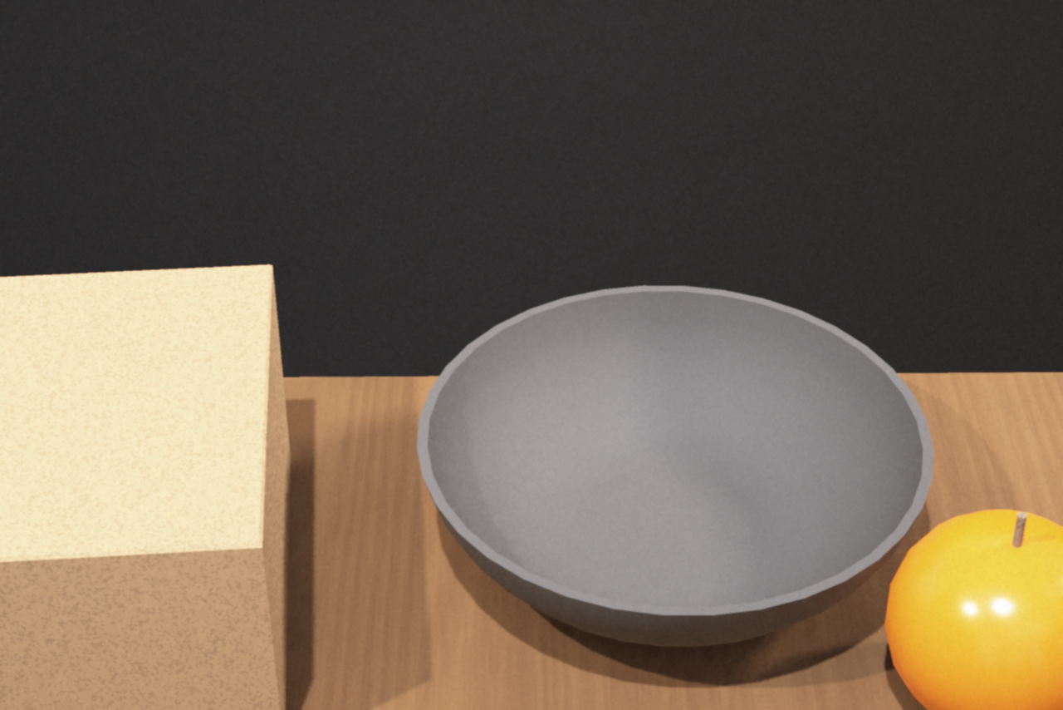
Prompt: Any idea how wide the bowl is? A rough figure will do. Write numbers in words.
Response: One hundred forty-three millimetres

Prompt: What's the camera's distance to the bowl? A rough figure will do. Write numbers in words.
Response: Six hundred thirty-three millimetres

